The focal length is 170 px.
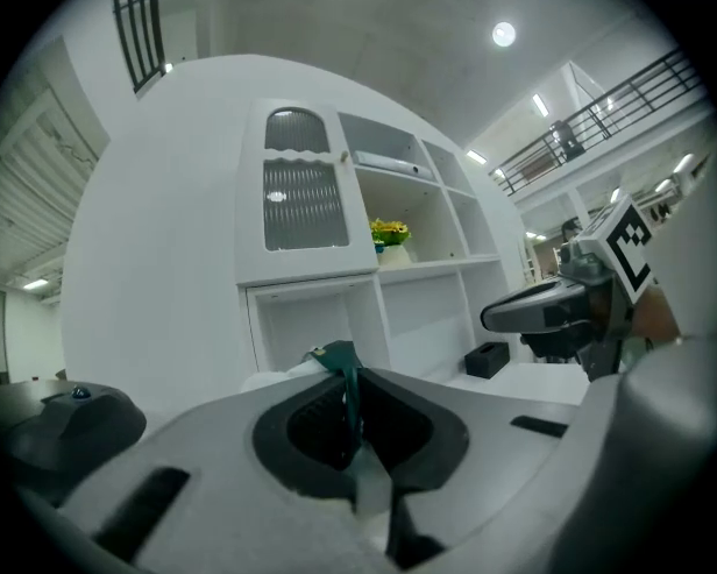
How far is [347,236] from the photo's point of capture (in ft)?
1.267

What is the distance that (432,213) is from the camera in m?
0.674

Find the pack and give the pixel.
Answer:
(338,361)

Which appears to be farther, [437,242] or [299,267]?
[437,242]

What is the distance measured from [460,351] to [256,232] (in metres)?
0.979

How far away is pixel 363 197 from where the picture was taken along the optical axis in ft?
1.988

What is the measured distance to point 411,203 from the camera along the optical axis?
703mm

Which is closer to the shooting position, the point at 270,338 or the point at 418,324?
the point at 270,338

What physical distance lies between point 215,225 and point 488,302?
3.993 ft

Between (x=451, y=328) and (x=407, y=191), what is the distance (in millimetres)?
662

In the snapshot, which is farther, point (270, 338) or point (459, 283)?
point (459, 283)

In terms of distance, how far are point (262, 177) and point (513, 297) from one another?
1.656 ft

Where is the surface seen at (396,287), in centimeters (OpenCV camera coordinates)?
(15.8, 0.0, 72.5)

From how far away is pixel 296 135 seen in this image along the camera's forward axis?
0.389 metres

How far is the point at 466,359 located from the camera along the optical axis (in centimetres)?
71.0

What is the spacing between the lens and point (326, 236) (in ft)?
1.206

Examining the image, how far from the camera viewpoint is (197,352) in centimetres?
39.2

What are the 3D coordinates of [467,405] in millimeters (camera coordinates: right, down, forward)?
(42, 45, 54)
